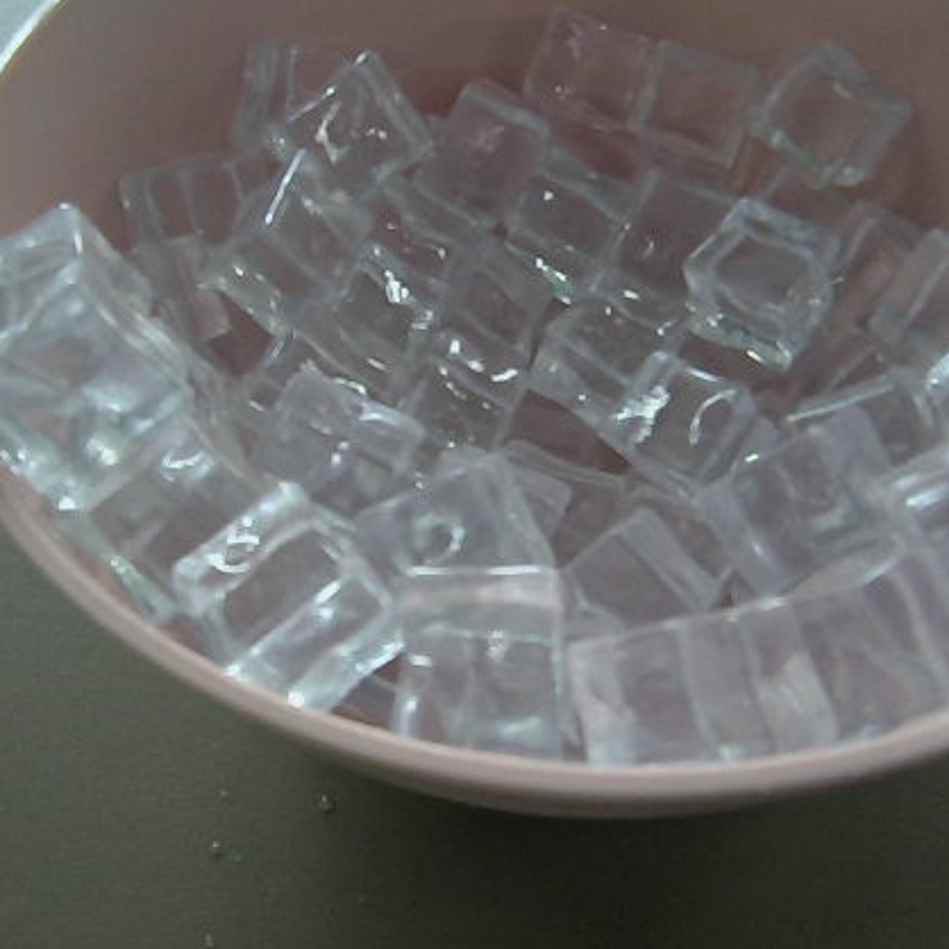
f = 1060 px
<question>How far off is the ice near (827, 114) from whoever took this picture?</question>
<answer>Looks like 8.4 in.</answer>
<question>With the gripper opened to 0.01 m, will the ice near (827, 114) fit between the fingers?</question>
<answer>No.</answer>
